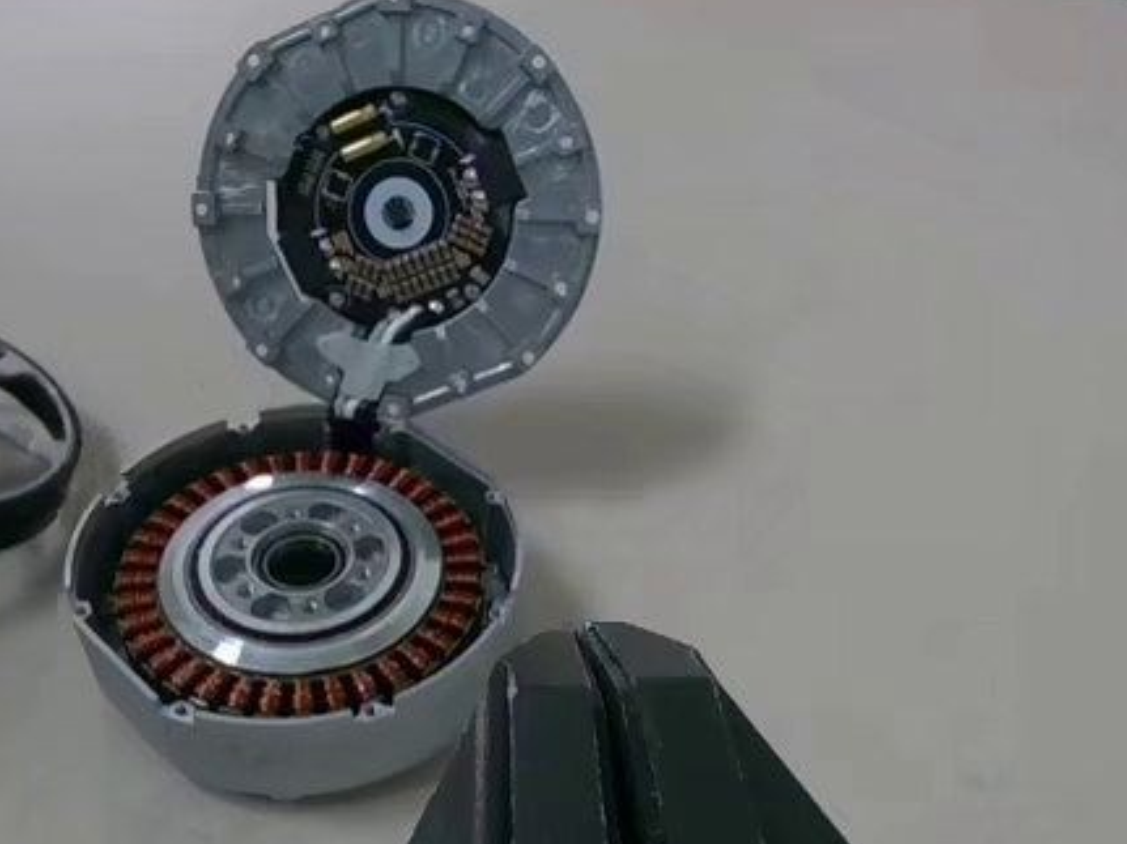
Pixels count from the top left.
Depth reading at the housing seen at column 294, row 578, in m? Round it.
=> Approx. 0.21 meters.
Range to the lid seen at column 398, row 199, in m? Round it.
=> Approx. 0.23 meters.
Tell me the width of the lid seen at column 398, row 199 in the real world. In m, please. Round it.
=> Approx. 0.09 meters.
